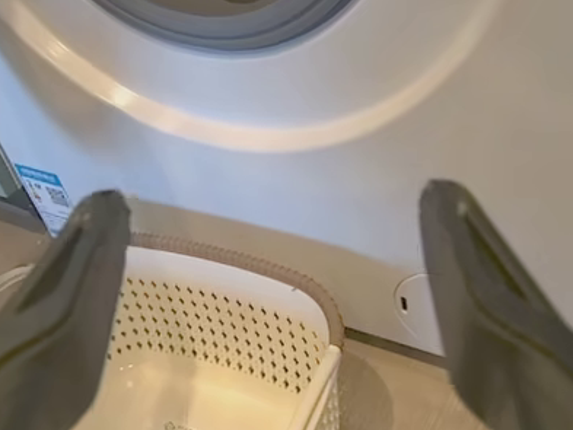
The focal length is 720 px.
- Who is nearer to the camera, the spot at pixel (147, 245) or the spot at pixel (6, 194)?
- The spot at pixel (147, 245)
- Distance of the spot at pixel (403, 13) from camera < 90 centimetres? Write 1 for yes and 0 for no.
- 1
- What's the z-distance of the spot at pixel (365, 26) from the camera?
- Roughly 43.9 centimetres
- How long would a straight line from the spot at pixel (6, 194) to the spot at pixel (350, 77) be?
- Roughly 52.9 centimetres
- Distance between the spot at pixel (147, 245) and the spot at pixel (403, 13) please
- Roughly 32.3 centimetres
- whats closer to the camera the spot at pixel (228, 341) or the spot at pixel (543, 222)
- The spot at pixel (543, 222)
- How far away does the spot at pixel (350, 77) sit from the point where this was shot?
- Roughly 47.4 centimetres
